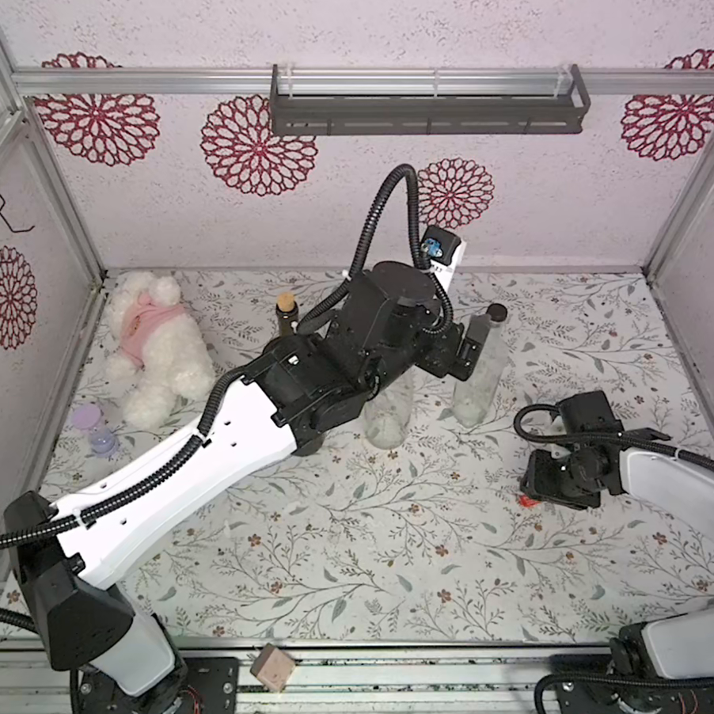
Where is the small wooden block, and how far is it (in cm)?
(274, 669), 75.4 cm
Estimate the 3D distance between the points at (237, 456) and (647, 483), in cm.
43.8
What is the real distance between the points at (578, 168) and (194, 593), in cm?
97.4
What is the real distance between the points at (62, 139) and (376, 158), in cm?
56.1
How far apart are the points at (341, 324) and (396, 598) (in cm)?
51.4
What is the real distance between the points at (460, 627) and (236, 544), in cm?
34.0
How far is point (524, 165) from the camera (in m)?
1.099
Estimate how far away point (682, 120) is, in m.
1.027
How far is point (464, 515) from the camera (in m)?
0.908
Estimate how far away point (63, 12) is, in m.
0.878
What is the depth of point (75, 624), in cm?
41.6
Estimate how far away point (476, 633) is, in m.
0.802
